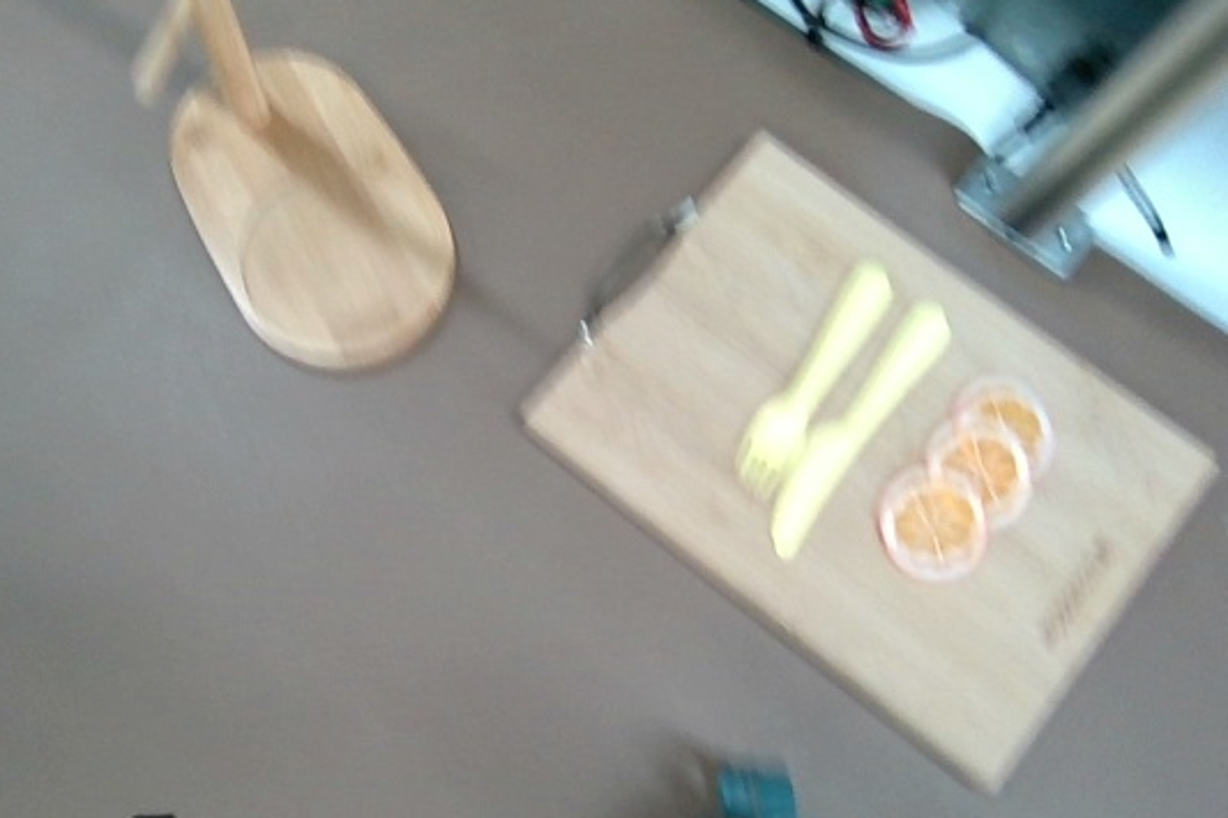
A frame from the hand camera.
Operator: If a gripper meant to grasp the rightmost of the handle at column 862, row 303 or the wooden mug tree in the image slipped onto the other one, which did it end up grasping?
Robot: The wooden mug tree.
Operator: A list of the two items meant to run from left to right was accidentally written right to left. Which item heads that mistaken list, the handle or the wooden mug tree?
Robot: The handle.
